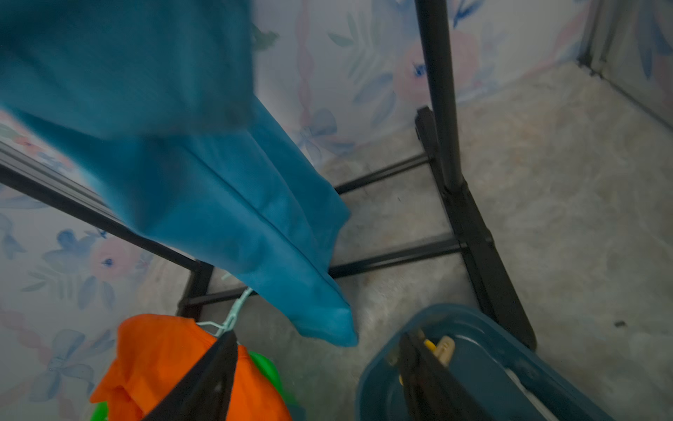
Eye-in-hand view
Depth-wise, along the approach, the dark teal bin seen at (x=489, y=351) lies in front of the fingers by 10 centimeters.
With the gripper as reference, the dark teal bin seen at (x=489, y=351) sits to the right.
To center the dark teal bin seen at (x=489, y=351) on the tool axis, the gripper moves 18 centimeters right and 15 centimeters down.
